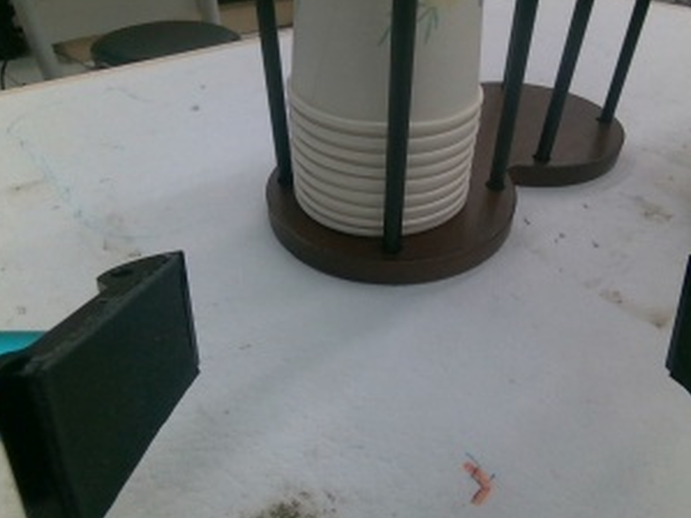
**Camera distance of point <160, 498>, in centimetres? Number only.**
12.7

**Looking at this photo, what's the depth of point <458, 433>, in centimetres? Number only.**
13.7

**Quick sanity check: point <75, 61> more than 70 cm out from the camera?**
yes

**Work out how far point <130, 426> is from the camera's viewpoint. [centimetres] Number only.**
7.4

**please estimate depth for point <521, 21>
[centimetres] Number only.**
17.3

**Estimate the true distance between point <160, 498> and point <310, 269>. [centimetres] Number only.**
9.4

